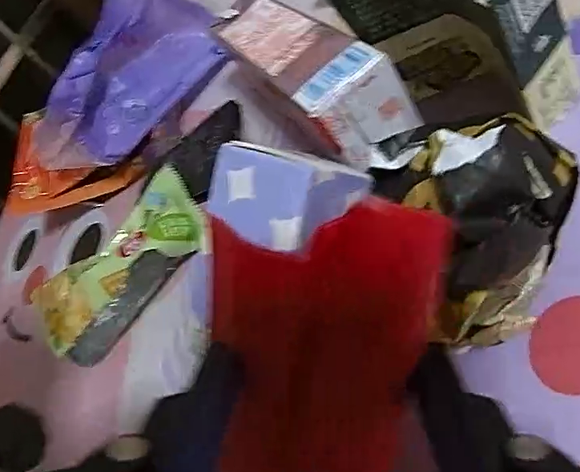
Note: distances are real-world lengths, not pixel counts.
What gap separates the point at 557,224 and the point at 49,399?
292 millimetres

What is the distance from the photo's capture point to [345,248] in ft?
0.344

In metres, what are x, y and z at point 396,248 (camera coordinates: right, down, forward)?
(0.022, 0.003, 0.101)

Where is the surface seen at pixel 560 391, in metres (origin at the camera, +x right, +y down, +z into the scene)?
(0.083, 0.049, 0.130)

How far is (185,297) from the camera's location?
0.243 meters

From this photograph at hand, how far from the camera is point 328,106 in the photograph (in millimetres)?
174

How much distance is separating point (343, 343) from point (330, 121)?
0.312ft

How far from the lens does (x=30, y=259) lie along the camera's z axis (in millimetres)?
374

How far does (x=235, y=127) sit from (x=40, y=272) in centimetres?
20.5

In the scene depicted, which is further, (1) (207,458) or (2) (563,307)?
(2) (563,307)

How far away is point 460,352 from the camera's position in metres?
0.153

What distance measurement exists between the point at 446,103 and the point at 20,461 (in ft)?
0.695

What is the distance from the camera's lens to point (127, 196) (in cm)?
32.2

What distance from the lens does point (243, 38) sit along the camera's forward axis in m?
0.233

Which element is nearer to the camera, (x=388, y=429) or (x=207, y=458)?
(x=207, y=458)

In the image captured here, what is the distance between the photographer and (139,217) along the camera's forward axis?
0.273 metres

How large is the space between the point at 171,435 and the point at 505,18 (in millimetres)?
132

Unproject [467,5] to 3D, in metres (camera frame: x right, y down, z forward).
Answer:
(0.050, -0.066, 0.123)

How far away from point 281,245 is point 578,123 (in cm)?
13.4

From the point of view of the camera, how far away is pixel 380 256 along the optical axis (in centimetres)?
10.2

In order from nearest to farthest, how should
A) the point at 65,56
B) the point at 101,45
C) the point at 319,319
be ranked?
the point at 319,319 → the point at 101,45 → the point at 65,56

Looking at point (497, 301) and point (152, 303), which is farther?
point (152, 303)

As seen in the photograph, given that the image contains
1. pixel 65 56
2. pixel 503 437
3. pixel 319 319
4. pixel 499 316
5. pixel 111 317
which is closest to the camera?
pixel 503 437
